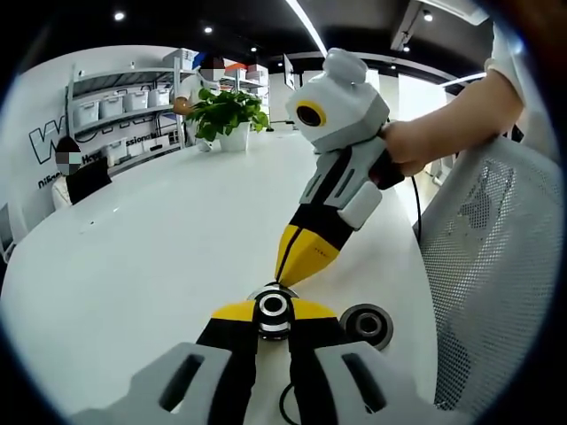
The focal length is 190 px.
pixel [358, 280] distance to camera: 6.3 in.
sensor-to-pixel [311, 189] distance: 6.4 in.
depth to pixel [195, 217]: 10.8 in.
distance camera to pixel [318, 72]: 173.3 in.
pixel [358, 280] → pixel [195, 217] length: 9.6 in.
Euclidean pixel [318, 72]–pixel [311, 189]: 243.0 in.
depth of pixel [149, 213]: 11.5 in.
